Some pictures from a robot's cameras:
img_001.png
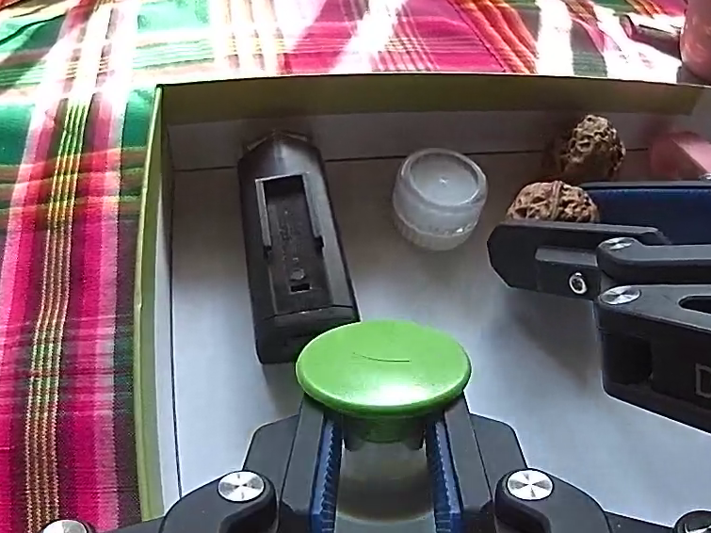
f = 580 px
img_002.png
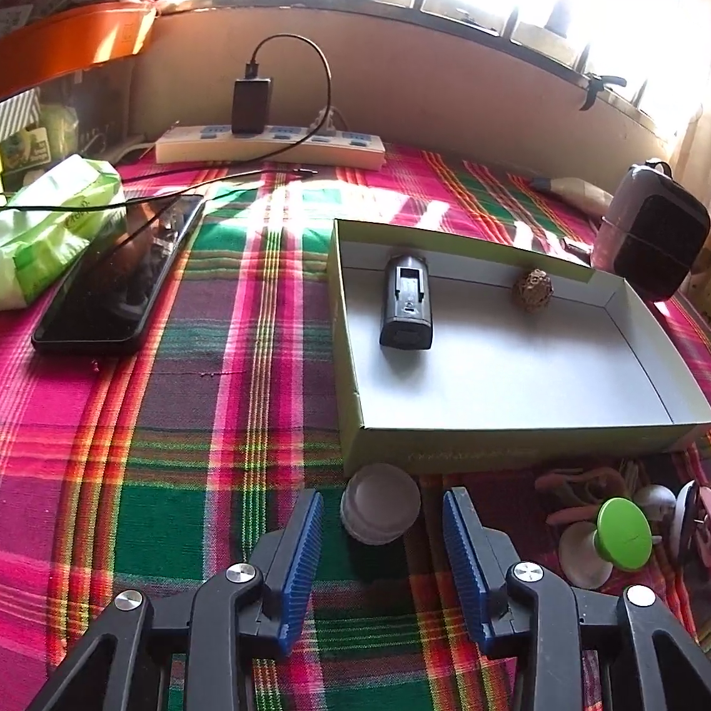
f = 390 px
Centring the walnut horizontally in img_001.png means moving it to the left.
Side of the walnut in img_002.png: right.
